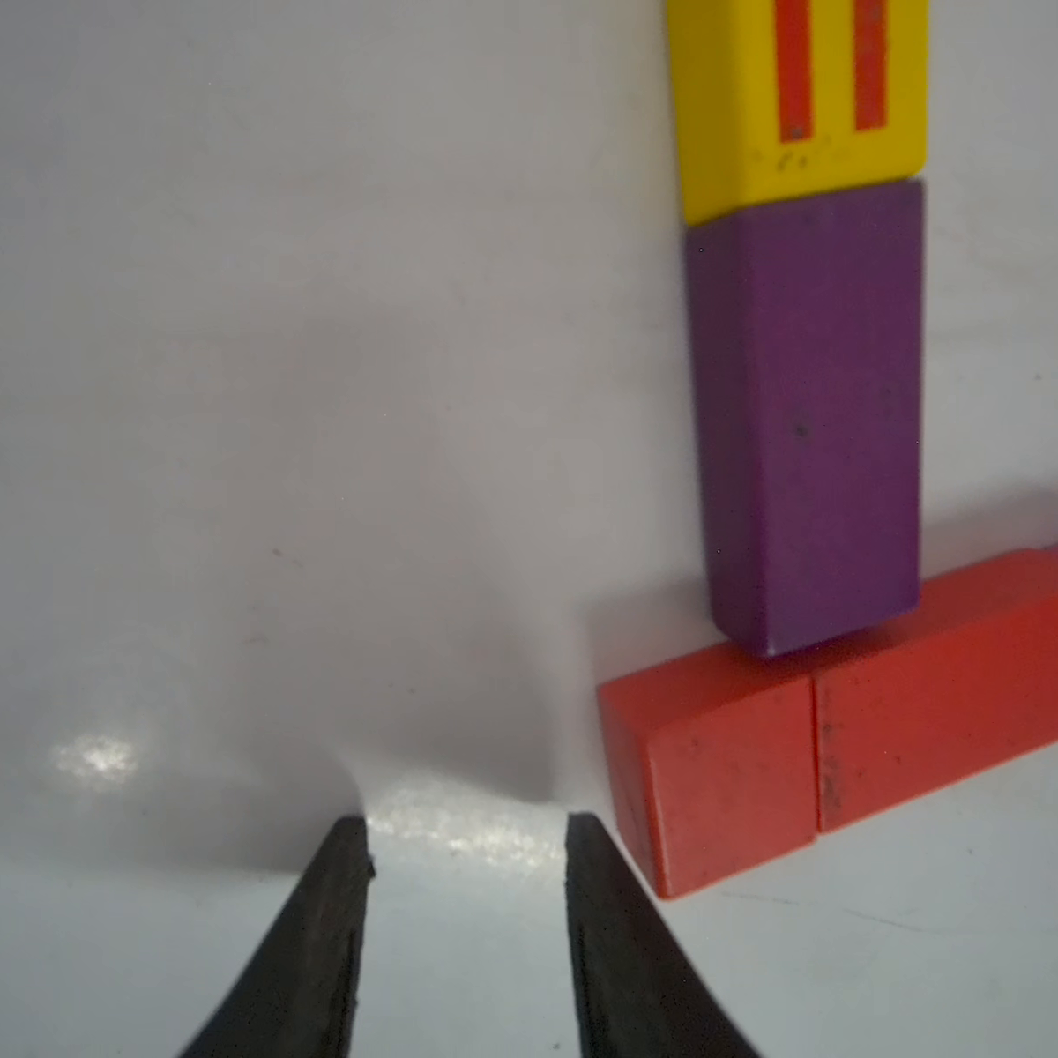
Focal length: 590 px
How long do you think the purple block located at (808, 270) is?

5.8 centimeters

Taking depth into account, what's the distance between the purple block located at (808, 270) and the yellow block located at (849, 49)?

2.4 centimeters

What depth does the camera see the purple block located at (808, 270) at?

7.6 centimeters

